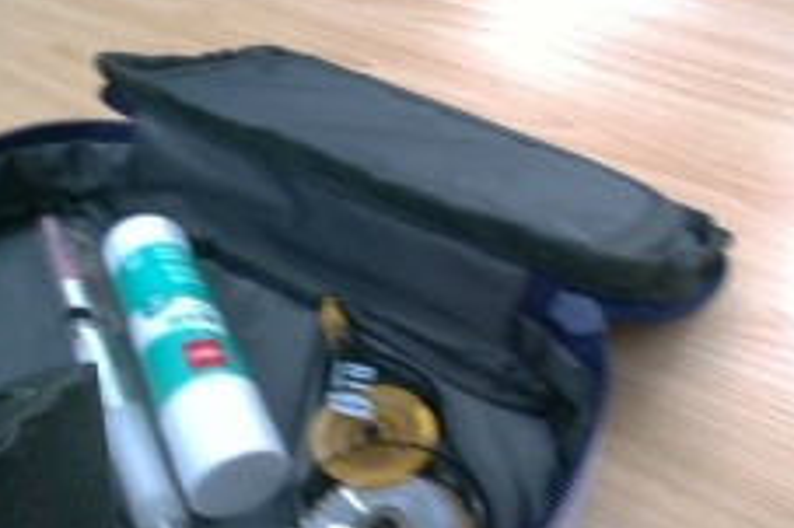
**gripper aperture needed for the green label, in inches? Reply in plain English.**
Close to 0.9 inches.

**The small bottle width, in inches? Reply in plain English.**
Something like 0.9 inches.

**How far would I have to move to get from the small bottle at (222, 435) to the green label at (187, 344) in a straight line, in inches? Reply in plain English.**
1.2 inches

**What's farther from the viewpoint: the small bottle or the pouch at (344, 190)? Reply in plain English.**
The farther one is the pouch.

